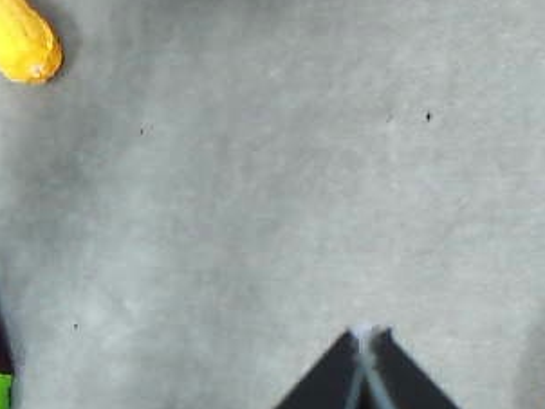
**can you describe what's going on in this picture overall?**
it's a view of a mostly empty grey surface with a few small dark specks on it. a couple of colourful things are only partly in view along the left side, and the dark tips of a gripper poke in from below.

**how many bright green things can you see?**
there's just one bright green thing in view.

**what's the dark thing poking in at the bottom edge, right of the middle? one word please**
gripper

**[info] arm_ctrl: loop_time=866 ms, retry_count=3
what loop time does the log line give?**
the log line gives a loop time of 866 ms.

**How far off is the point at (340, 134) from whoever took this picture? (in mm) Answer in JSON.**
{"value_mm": 472}

